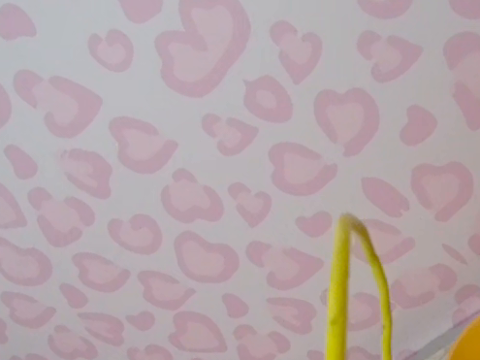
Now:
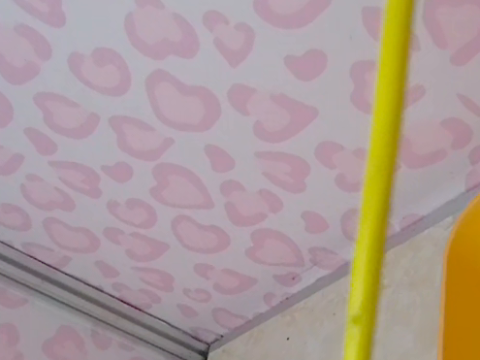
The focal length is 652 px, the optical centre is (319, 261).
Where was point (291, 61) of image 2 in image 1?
[301, 221]
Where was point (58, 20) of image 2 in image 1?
[104, 193]
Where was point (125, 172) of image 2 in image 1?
[148, 320]
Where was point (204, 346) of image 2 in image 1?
out of view
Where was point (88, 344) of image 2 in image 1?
out of view
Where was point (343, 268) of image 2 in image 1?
out of view
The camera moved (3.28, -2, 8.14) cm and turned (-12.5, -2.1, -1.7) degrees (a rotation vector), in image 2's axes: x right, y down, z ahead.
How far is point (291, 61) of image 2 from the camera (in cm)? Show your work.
Same point in image 1: (301, 221)
Lens distortion: small, but non-square pixels can throw off triangulation
Depth ≈ 55.3 cm
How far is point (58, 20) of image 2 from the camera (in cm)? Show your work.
Same point in image 1: (104, 193)
Lens distortion: small, but non-square pixels can throw off triangulation
Depth ≈ 56.3 cm
